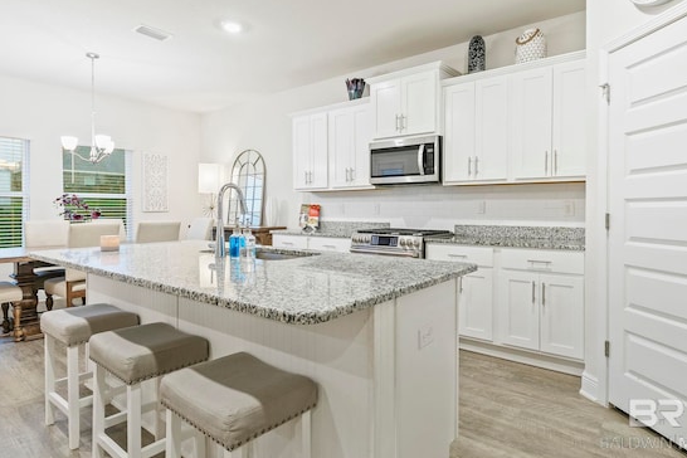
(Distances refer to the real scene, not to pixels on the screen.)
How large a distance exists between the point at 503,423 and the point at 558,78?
2.36 metres

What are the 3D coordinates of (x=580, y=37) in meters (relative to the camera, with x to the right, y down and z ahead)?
(1.86, -1.51, 3.17)

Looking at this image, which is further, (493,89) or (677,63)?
(493,89)

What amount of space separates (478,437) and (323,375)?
1131mm

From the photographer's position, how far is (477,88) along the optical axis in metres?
3.36

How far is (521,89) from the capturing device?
3.12m

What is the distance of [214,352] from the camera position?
178cm

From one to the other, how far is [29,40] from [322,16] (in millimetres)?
2697

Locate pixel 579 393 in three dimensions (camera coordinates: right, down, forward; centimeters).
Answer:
(145, 101, 256)

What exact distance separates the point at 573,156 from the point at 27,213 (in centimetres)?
578

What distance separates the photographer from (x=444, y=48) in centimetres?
392

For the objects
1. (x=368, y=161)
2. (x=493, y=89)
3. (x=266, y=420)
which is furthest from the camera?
(x=368, y=161)

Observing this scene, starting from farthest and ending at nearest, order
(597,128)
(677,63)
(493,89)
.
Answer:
1. (493,89)
2. (597,128)
3. (677,63)

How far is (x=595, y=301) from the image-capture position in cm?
243

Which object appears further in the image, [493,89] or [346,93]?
[346,93]

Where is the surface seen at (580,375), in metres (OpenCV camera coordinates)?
(1.62, 1.00, 2.84)

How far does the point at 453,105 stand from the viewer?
3490 millimetres

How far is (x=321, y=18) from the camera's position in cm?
333

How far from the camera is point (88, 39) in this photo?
3706 millimetres

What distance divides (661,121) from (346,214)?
3.22 meters

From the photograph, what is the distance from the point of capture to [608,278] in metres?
2.33

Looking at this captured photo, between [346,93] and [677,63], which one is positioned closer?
[677,63]

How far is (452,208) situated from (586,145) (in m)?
1.53
